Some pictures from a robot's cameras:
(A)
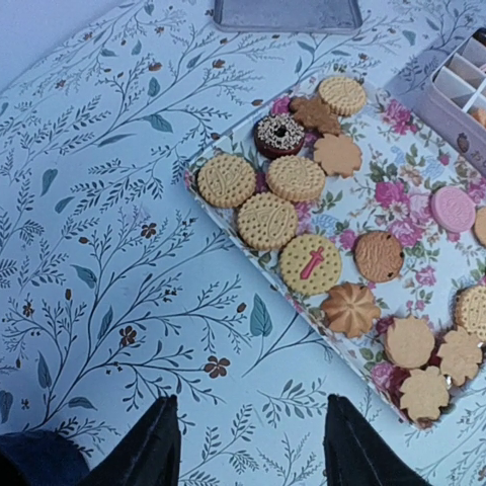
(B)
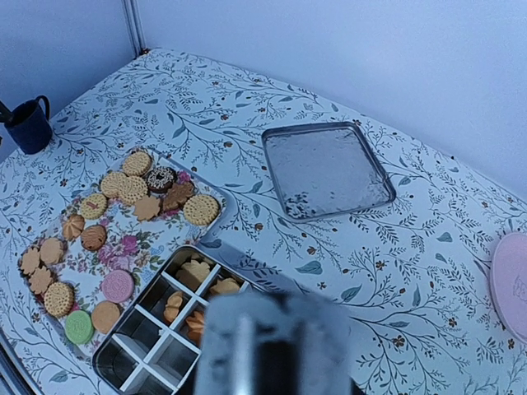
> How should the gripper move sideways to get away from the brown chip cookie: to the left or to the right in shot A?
left
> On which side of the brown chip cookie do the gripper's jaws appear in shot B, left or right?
right
